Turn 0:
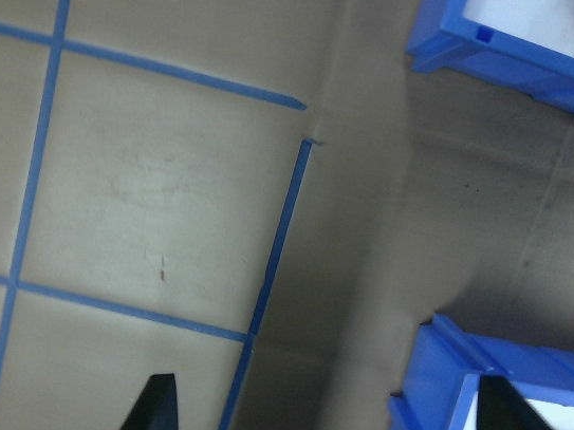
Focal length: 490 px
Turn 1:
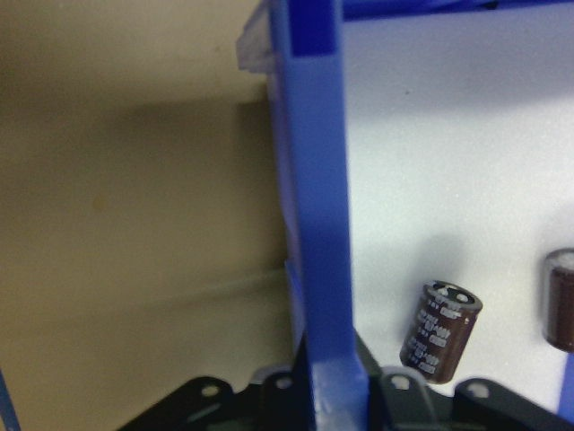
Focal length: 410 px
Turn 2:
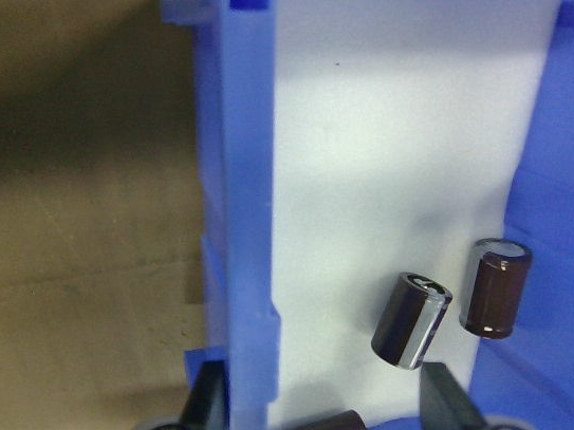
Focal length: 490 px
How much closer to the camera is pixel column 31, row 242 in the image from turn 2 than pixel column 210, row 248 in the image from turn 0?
21.2 cm.

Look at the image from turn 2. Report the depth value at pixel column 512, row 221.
29.1 cm.

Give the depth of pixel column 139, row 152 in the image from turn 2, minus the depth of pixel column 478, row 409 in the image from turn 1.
15.5 cm.

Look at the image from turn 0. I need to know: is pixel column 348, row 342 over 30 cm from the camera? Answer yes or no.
Yes.

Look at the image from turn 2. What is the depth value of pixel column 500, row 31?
25.3 cm.

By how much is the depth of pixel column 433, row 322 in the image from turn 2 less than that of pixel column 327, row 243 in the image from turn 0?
20.2 cm.

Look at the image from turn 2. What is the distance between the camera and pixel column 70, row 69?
23.5 cm.

